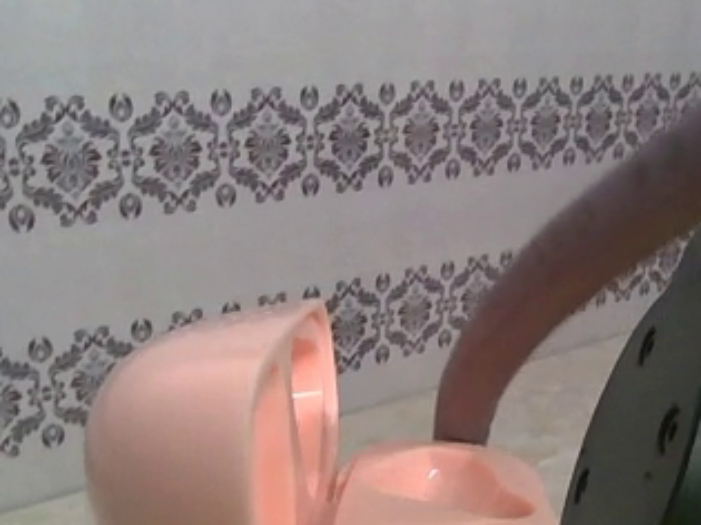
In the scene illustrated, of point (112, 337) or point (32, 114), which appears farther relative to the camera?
point (112, 337)

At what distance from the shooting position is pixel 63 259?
513 mm

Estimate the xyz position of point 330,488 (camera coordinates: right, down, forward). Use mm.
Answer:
(-2, 22, 85)

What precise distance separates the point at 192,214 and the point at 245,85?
84mm

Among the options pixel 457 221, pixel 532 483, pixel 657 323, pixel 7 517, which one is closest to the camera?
pixel 532 483

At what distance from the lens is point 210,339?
0.232ft

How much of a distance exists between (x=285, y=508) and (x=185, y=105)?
0.48 metres

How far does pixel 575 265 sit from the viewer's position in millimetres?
73

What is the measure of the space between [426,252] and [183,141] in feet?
0.67

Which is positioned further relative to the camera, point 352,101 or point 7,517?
point 352,101

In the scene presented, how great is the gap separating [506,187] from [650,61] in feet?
0.58

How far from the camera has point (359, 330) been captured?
63.7cm

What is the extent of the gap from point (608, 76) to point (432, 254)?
210 millimetres

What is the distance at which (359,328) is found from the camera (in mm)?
637

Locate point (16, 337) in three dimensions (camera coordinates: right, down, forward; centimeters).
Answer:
(-18.7, 4.3, 50.9)

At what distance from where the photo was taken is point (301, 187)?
58.3 centimetres

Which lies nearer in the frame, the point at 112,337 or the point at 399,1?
the point at 112,337

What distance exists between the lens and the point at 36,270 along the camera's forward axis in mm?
506

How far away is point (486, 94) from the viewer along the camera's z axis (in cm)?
64.6

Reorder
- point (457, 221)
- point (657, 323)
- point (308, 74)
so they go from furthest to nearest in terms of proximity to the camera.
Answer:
point (457, 221)
point (308, 74)
point (657, 323)

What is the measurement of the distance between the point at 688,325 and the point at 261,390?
0.225 feet

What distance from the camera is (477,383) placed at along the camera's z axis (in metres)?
0.09

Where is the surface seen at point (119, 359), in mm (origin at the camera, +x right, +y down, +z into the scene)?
(-140, 60, 544)
